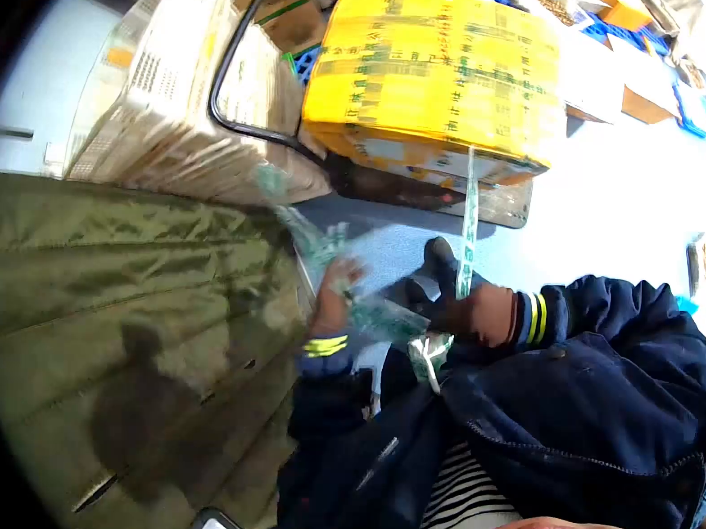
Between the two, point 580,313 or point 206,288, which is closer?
point 580,313

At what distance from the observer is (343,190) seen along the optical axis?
120.6cm

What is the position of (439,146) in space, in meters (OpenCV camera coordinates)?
(0.174, -0.247, 0.518)

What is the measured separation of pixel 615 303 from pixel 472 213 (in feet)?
0.914

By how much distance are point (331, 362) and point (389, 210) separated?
3.245ft

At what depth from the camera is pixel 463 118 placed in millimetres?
445

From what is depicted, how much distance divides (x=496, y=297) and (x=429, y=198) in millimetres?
941

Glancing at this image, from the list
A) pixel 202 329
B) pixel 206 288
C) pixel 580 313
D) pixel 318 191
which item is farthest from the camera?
pixel 318 191

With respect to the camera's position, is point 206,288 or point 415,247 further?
point 415,247

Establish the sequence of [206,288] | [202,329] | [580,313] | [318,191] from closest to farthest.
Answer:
1. [580,313]
2. [202,329]
3. [206,288]
4. [318,191]

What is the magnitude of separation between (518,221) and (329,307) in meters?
0.984

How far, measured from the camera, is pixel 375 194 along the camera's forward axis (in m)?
1.223

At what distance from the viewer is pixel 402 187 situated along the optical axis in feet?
3.802

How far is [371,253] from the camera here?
1.345m

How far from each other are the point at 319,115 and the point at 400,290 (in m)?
0.961

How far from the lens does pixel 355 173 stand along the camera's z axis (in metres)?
1.160

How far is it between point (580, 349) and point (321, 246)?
40.0cm

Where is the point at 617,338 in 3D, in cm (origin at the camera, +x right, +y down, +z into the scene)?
(29.6, 8.7, 19.8)

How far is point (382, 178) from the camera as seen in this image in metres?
1.166

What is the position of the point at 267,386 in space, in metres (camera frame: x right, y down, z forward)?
(-0.287, 0.391, 0.805)

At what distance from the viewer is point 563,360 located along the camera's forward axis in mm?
179

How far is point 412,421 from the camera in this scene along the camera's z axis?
21.4 centimetres

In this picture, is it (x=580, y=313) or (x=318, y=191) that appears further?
(x=318, y=191)
